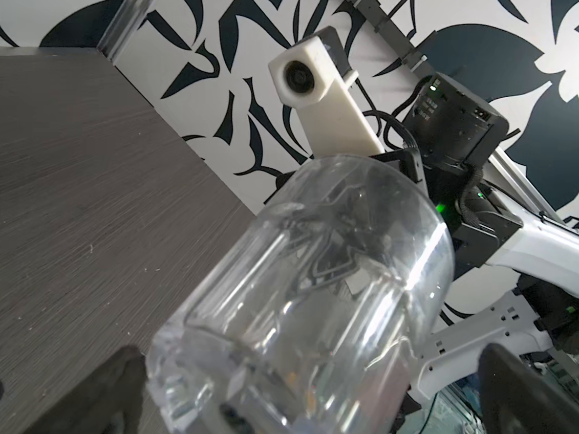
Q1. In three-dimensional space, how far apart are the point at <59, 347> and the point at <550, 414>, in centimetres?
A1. Approximately 42.8 cm.

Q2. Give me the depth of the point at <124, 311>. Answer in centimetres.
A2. Approximately 45.0 cm.

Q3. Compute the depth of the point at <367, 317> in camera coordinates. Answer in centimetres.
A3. Approximately 9.6 cm.

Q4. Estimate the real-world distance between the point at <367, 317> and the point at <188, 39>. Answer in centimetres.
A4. Approximately 80.0 cm.

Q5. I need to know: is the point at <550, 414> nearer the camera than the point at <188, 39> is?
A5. Yes.

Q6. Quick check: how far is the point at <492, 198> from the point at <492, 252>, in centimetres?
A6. Approximately 4.3 cm.

